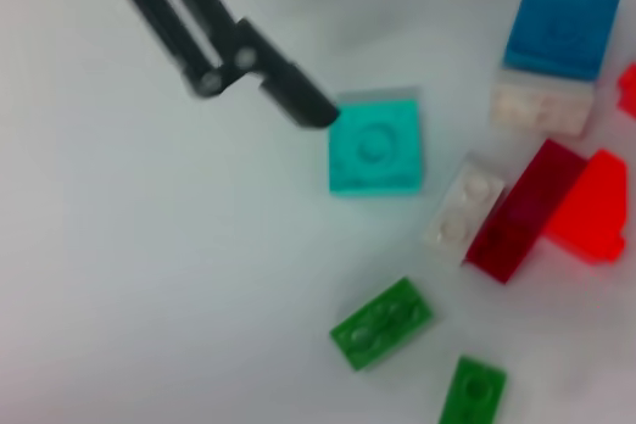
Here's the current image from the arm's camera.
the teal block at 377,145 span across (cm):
3.2
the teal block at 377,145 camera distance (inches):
10.1
